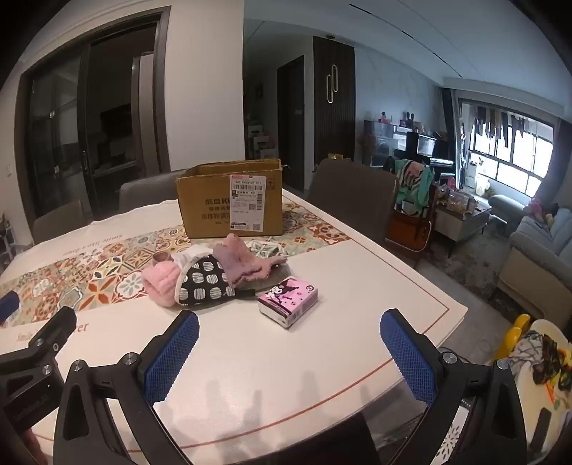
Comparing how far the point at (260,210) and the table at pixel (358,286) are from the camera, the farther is the point at (260,210).
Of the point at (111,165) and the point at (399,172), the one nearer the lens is the point at (399,172).
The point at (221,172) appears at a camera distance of 54.2 cm.
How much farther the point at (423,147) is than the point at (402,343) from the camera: 305.6 cm.
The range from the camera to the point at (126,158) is 267.1 cm.
